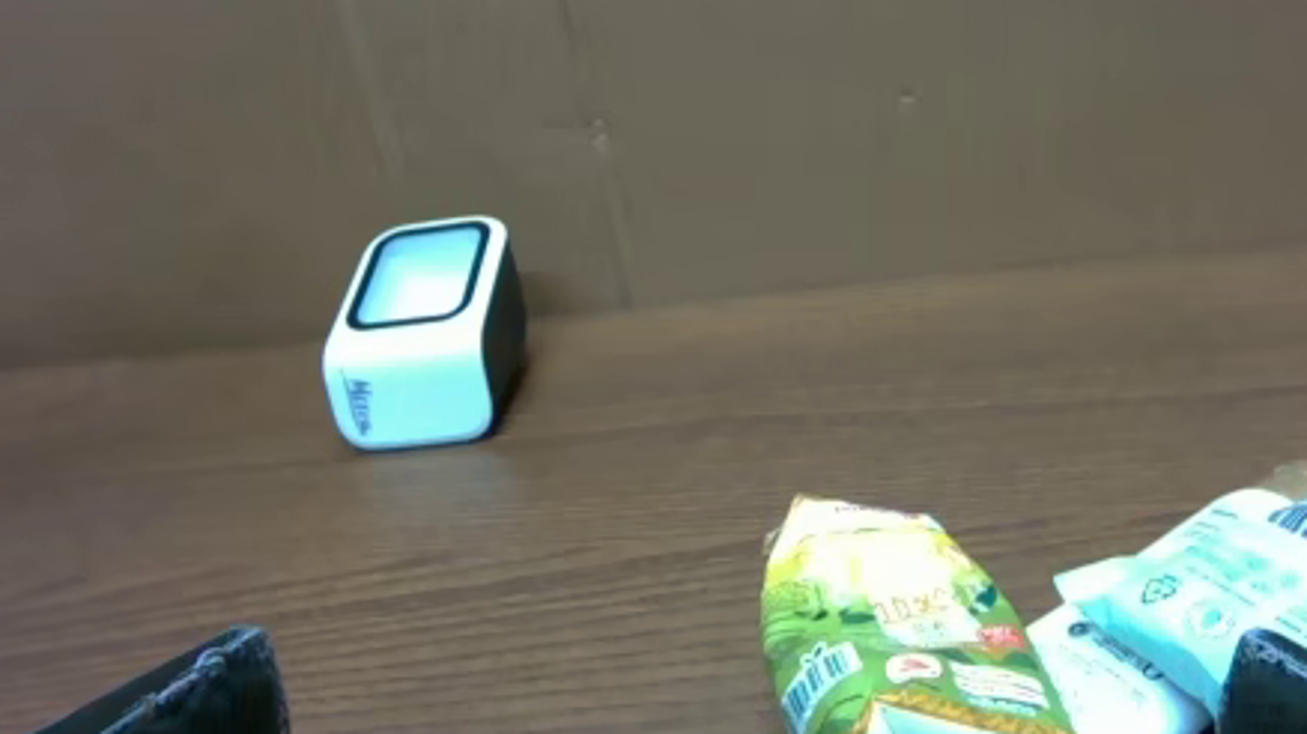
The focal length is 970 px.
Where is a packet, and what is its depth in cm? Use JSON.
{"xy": [929, 732], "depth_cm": 22.8}
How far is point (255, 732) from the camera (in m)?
0.090
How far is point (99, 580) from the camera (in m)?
0.461
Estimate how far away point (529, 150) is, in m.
0.625
